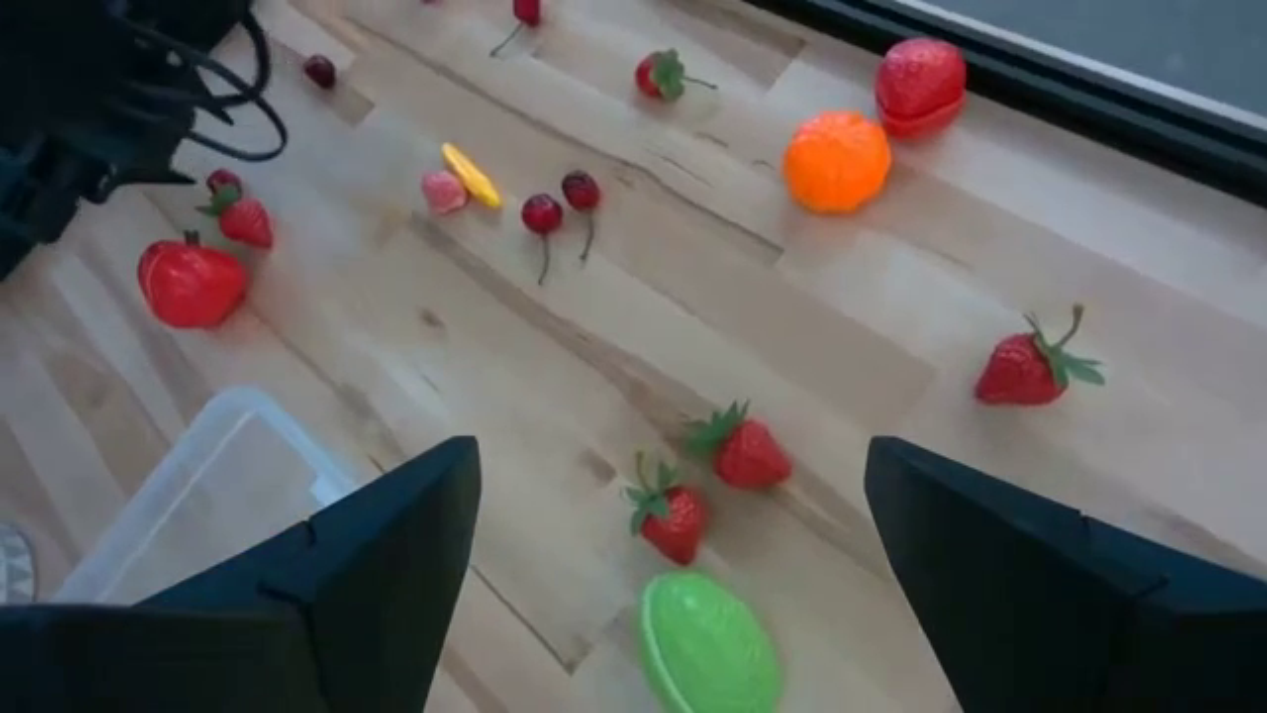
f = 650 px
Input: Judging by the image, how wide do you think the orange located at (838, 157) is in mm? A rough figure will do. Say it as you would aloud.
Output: fifty millimetres
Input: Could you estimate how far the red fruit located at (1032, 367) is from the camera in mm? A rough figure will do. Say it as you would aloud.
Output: two hundred sixty-six millimetres
